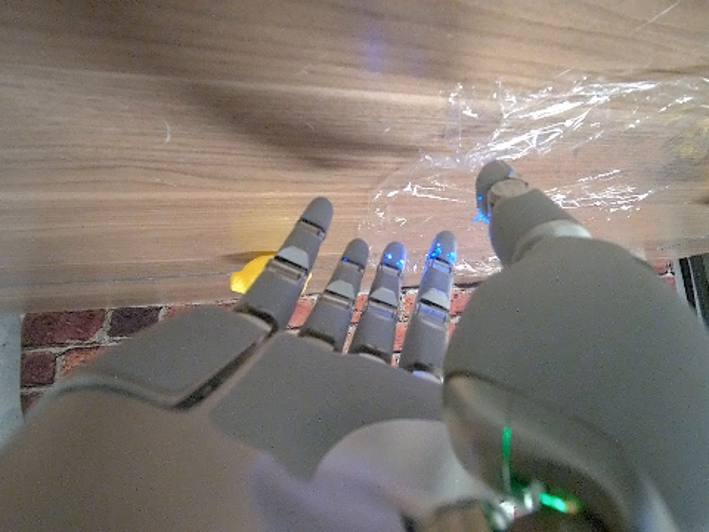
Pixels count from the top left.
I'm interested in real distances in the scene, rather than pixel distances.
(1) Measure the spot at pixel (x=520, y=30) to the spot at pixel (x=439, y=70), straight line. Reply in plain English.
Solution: Measured point to point, the spot at pixel (x=520, y=30) and the spot at pixel (x=439, y=70) are 3.3 cm apart.
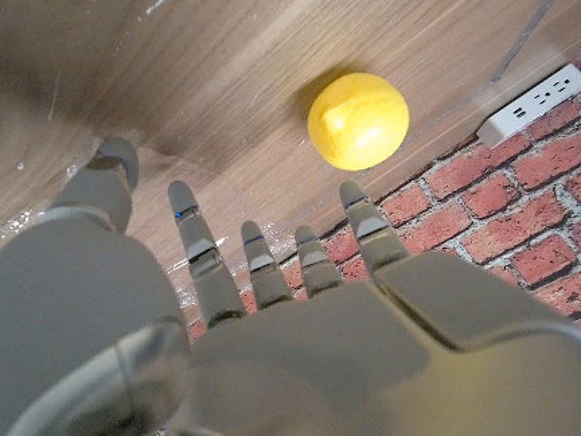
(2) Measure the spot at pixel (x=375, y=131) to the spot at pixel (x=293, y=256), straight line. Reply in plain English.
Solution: Measured point to point, the spot at pixel (x=375, y=131) and the spot at pixel (x=293, y=256) are 58.6 cm apart.
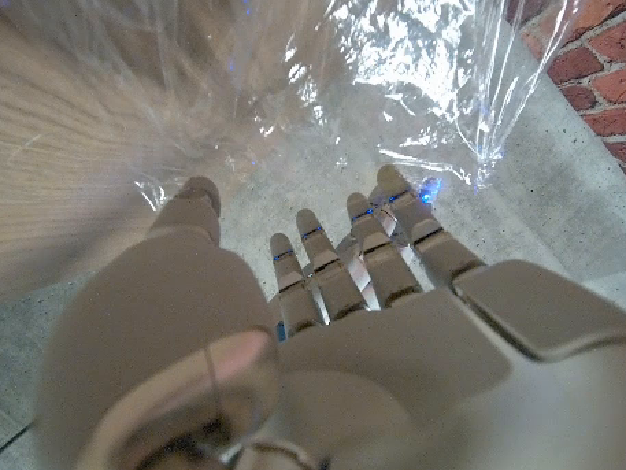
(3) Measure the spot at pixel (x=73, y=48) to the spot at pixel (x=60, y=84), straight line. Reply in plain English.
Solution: Measured point to point, the spot at pixel (x=73, y=48) and the spot at pixel (x=60, y=84) are 1.7 cm apart.
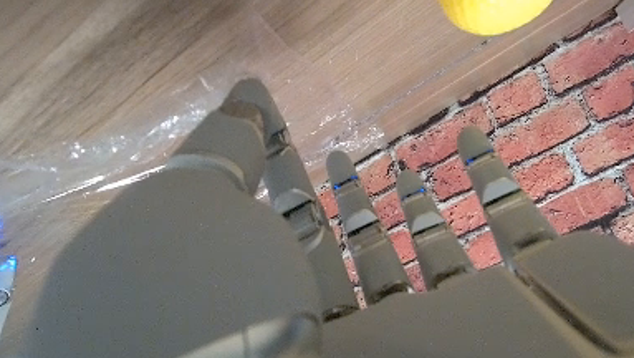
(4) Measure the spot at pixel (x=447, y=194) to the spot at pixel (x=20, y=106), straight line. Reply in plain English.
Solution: Measured point to point, the spot at pixel (x=447, y=194) and the spot at pixel (x=20, y=106) are 64.5 cm apart.
